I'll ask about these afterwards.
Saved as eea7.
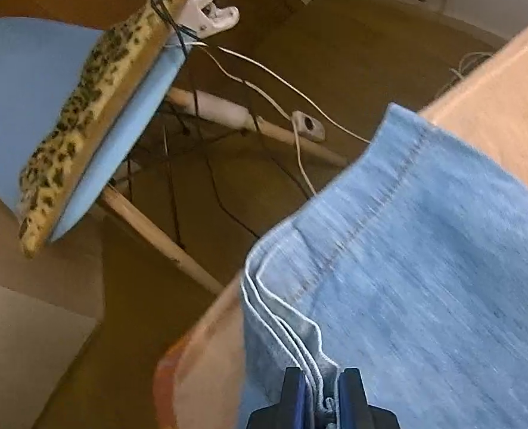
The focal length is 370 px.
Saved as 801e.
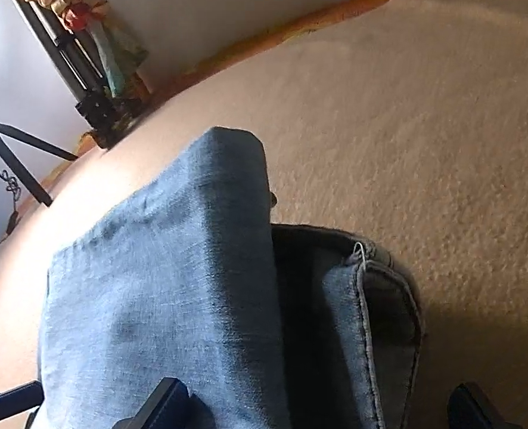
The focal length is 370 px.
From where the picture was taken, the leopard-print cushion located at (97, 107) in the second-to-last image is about 35.7 centimeters away.
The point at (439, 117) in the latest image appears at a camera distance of 17.9 centimeters.
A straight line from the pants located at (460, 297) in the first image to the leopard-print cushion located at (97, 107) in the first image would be 37.9 centimeters long.
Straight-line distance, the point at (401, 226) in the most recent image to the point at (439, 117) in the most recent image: 7.5 centimeters.
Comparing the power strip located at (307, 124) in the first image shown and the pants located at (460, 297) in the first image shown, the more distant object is the power strip.
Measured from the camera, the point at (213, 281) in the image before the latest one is 65.1 centimeters away.
